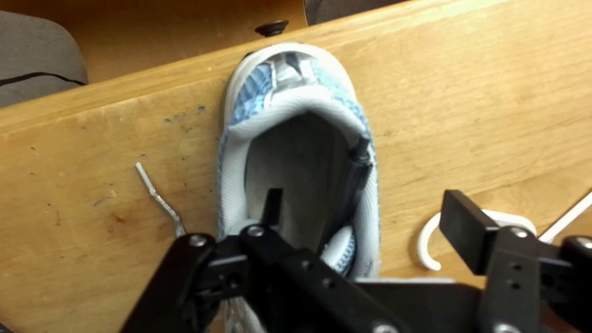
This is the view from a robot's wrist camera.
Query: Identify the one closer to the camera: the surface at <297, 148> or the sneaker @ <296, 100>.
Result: the sneaker @ <296, 100>
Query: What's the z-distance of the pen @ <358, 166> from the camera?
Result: approximately 14.8 cm
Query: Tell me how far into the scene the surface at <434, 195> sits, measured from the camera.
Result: approximately 26.6 cm
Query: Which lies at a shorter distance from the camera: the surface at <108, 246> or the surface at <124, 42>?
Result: the surface at <108, 246>
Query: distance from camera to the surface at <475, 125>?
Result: approximately 25.1 cm
